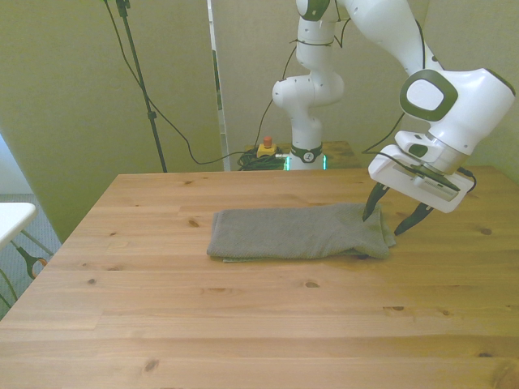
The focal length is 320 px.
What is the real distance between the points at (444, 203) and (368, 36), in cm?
39.4
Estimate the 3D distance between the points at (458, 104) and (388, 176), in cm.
16.9
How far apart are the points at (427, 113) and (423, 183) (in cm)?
13.7
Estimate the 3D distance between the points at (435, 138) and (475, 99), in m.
0.09
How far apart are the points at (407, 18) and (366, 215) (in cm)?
42.2
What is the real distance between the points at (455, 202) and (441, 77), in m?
0.25
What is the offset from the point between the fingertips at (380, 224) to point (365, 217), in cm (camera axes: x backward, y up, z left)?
1.9, 1.8, 4.1
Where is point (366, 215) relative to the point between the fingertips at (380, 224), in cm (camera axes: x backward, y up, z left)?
2.1, 2.1, 3.8
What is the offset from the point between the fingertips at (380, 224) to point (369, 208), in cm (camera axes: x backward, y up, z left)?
3.1, 3.8, 3.6
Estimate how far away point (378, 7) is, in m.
0.65
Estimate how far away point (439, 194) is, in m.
0.64
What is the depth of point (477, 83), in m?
0.54
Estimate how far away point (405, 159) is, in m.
0.61
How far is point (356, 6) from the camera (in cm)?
68.2
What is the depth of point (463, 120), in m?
0.55
